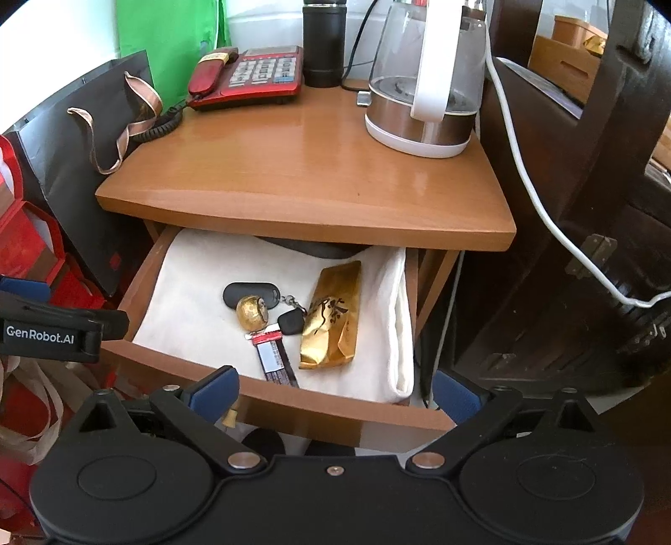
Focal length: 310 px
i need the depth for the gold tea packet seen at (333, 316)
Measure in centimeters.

33.7 cm

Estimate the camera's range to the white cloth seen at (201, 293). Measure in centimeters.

35.7 cm

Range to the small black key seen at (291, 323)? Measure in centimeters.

35.7 cm

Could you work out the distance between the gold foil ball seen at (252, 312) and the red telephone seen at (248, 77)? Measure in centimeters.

36.0 cm

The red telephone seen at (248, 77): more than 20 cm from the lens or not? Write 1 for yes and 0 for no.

1

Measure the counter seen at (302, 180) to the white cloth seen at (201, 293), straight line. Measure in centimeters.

18.4 cm

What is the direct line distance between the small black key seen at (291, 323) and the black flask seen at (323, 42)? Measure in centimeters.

45.0 cm

